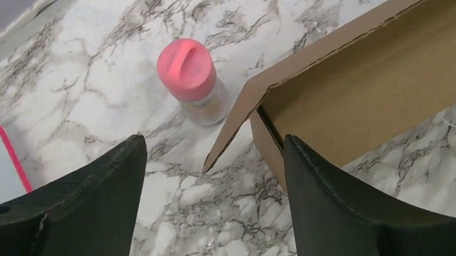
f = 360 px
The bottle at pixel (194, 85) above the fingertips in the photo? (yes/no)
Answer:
Yes.
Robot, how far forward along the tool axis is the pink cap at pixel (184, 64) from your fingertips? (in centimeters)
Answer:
10.7
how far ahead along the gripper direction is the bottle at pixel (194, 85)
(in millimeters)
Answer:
96
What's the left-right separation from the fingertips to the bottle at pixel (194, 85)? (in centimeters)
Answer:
left by 1.9
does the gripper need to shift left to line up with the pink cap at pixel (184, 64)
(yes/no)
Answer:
Yes.
